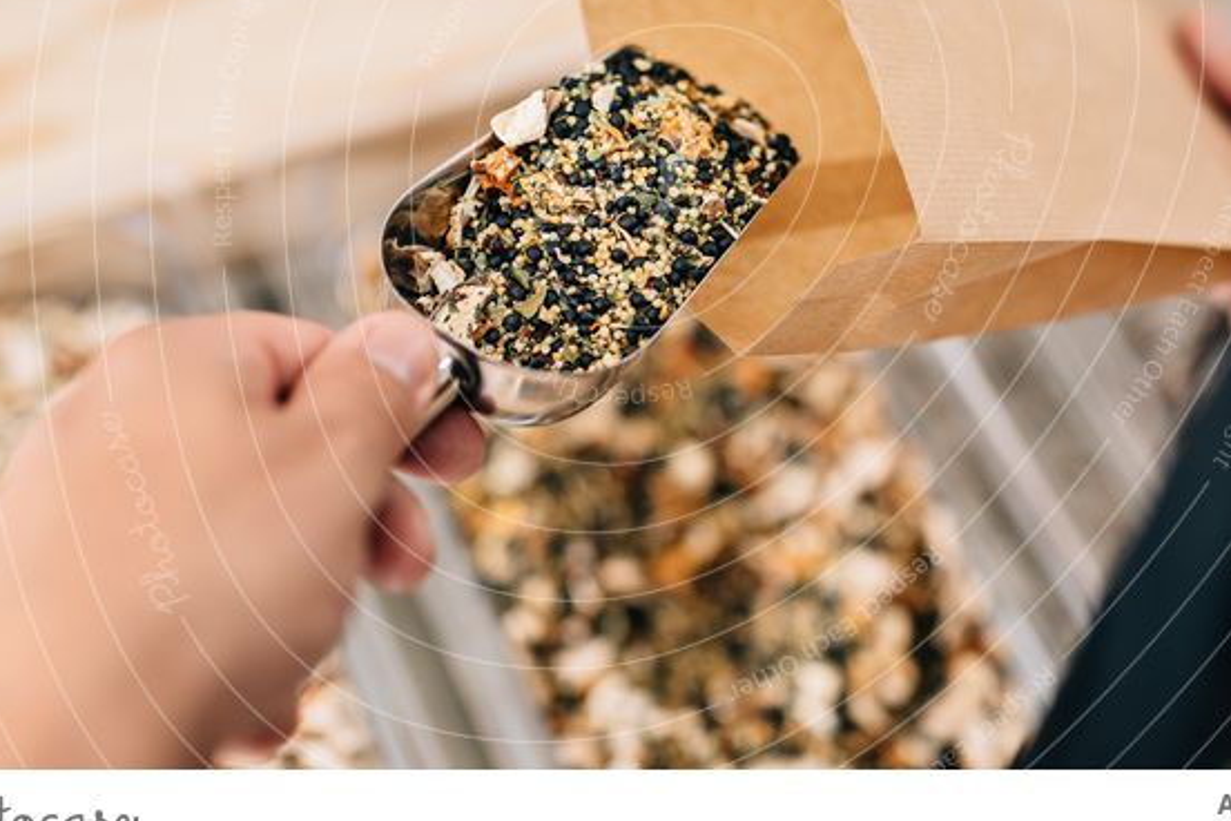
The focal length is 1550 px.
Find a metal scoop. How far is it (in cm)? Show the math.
Location: (493, 373)
Endpoints: (400, 199), (560, 418)
Size in pixels = sqrt((560 - 400)**2 + (418 - 199)**2) = 271 px
True size ~ 6.5 cm
Distance = focal length * true size / size in pixels = 1550 * 6.5 / 271 = 37.2 cm
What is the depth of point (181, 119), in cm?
52.7
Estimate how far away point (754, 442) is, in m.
0.56
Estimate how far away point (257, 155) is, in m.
0.52
